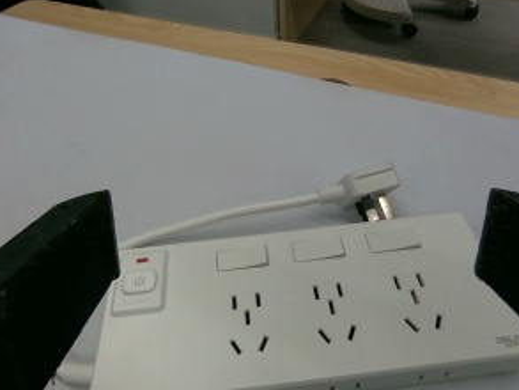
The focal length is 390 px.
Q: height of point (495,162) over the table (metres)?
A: roughly 0.000 m
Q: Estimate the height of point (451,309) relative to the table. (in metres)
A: roughly 0.025 m
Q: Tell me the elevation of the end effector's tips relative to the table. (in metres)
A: roughly 0.132 m
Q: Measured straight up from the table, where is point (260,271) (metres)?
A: roughly 0.026 m
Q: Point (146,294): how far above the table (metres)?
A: roughly 0.027 m
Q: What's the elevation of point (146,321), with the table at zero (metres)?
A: roughly 0.026 m
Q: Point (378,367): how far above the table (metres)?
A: roughly 0.025 m
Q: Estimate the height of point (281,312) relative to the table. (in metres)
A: roughly 0.026 m
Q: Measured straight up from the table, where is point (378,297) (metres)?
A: roughly 0.025 m
